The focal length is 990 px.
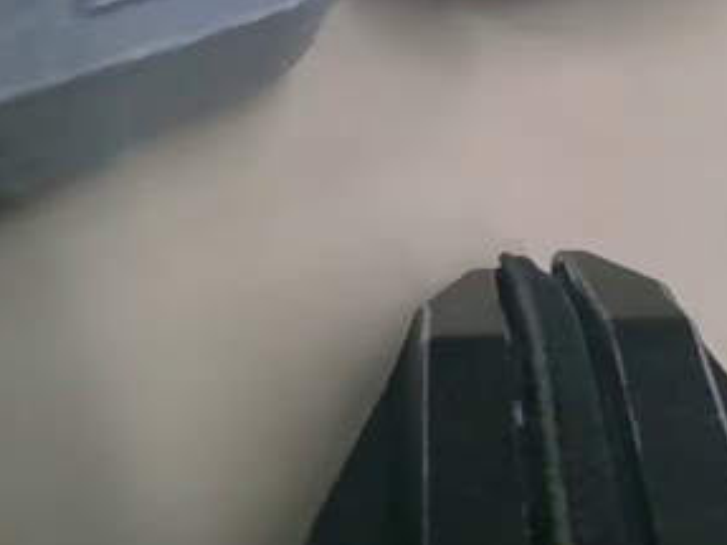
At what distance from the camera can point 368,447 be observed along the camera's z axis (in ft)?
0.239

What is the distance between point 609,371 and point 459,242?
4.0cm

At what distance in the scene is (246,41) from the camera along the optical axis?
8.9 centimetres

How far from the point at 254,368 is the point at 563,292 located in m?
0.033

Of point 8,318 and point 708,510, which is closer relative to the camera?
point 708,510

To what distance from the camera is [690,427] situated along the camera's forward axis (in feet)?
0.219

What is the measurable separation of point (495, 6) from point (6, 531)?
77 mm

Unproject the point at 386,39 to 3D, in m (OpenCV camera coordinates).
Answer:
(0.003, -0.027, 0.115)

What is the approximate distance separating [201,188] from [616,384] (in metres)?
0.052

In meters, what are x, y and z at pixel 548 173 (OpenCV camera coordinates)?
(0.021, -0.012, 0.115)

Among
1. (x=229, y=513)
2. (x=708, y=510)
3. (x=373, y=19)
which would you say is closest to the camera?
(x=708, y=510)

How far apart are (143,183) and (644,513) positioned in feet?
0.203

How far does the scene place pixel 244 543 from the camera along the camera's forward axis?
0.310ft

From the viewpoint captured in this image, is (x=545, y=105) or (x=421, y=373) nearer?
(x=421, y=373)

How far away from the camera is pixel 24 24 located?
0.261 feet

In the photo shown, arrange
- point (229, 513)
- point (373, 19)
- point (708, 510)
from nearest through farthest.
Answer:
point (708, 510)
point (229, 513)
point (373, 19)

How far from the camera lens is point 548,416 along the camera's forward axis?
2.70 inches

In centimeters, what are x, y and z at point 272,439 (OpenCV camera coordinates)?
(-0.9, 1.6, 9.8)

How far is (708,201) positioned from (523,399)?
6.0cm

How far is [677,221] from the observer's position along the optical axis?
0.118 m

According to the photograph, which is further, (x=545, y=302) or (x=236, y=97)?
(x=236, y=97)

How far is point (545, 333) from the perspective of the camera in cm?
7.6

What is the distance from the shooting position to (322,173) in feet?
0.355
